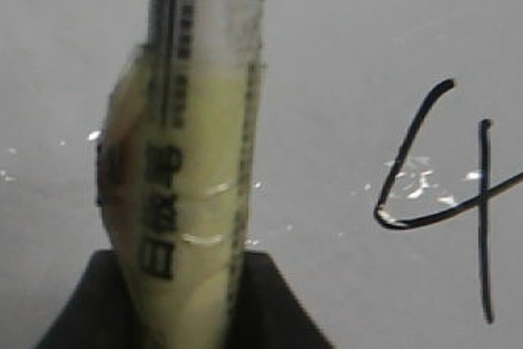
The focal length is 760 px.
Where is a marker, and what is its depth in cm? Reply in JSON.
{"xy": [176, 144], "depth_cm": 8.8}
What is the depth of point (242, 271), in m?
0.105
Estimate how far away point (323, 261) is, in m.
0.221
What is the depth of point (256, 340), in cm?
8.8
